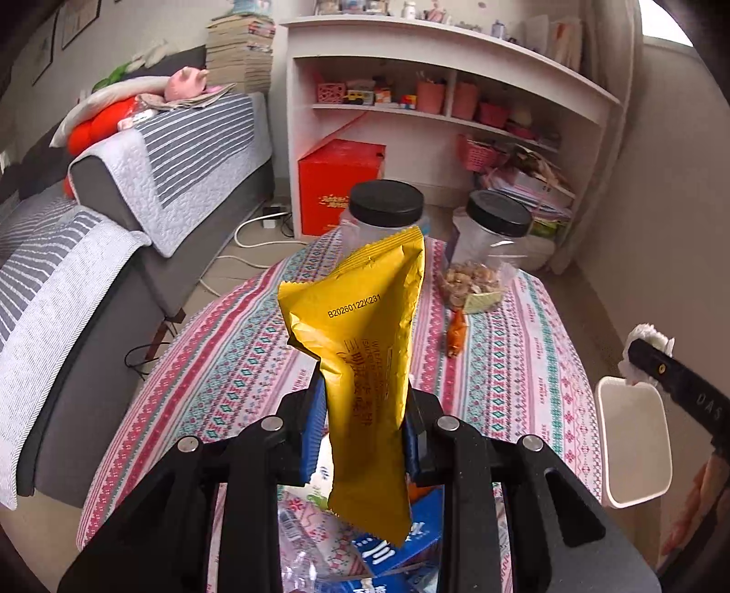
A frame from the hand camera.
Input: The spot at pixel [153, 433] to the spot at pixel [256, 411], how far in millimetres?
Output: 143
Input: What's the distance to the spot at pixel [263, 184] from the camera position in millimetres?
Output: 1059
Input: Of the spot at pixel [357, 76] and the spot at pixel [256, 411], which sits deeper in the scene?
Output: spot at pixel [357, 76]
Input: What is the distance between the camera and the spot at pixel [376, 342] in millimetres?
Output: 100
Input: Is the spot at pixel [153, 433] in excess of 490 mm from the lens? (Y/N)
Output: N.
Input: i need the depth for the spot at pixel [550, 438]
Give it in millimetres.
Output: 264
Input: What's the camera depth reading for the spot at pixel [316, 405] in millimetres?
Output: 89
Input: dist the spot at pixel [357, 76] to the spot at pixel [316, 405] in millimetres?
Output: 1147
